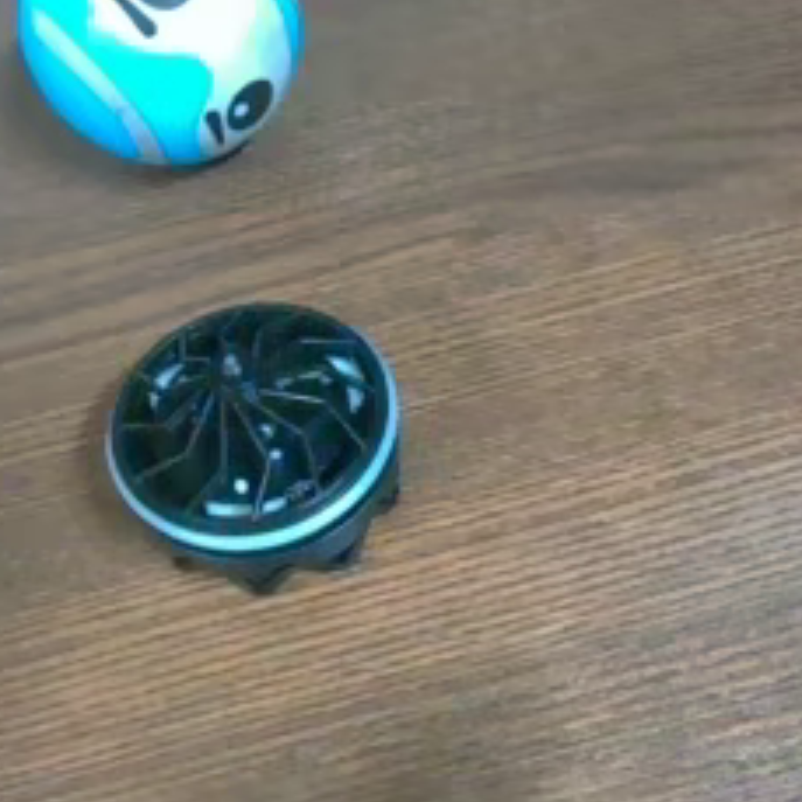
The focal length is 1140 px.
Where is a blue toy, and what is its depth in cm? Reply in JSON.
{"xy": [159, 22], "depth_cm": 22.6}
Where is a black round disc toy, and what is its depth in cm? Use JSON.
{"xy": [253, 422], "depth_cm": 20.2}
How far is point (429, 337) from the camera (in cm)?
24.1
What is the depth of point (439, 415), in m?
0.230
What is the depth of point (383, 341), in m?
0.241
